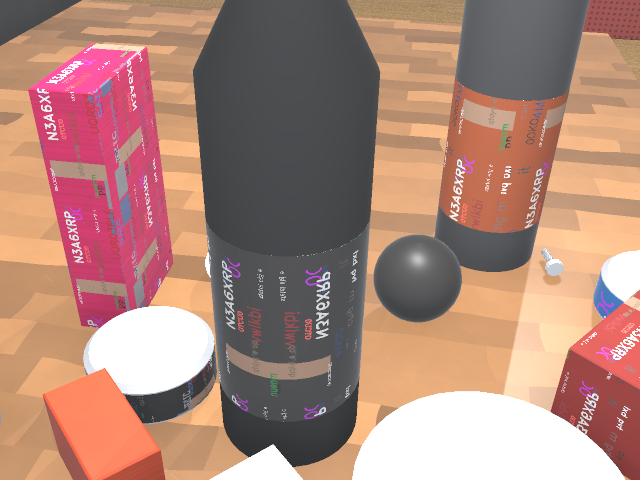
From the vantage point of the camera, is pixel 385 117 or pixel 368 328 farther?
pixel 385 117

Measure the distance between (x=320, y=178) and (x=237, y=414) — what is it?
0.170 m

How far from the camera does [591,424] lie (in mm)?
418

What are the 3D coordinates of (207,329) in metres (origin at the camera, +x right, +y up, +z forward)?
(-0.077, -0.061, 0.468)

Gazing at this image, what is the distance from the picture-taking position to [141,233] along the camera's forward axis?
510 millimetres

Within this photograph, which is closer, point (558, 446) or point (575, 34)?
point (558, 446)

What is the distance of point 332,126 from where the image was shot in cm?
29.9

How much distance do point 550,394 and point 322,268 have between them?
223 millimetres

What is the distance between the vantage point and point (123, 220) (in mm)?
475

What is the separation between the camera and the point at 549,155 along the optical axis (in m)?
0.541

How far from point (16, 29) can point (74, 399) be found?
2.969 feet

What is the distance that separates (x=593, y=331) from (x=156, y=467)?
27.0 centimetres

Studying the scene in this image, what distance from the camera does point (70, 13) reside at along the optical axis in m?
1.224

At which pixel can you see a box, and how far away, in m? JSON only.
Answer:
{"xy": [105, 178], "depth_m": 0.443}

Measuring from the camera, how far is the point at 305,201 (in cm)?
31.5

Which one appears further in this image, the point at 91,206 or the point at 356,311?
the point at 91,206

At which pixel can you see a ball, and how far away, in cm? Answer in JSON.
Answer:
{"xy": [417, 278], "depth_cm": 48.9}

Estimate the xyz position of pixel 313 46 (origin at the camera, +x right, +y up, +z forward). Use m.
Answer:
(-0.003, 0.081, 0.288)

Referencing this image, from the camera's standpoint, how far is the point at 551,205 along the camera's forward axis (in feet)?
2.246
